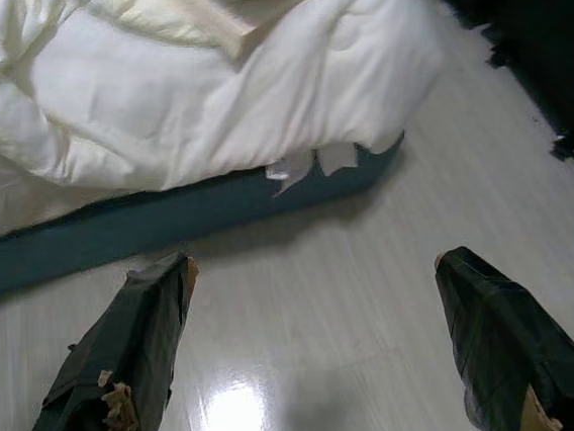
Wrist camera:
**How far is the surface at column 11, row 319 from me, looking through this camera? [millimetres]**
Approx. 799 millimetres

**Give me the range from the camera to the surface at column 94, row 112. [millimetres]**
Approx. 458 millimetres

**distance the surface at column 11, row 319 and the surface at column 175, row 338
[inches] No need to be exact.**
Approx. 35 inches

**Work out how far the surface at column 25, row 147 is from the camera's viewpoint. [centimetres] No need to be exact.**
Approx. 51 centimetres

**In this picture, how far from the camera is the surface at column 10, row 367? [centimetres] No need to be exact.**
Approx. 76 centimetres

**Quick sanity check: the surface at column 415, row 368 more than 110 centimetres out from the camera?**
No

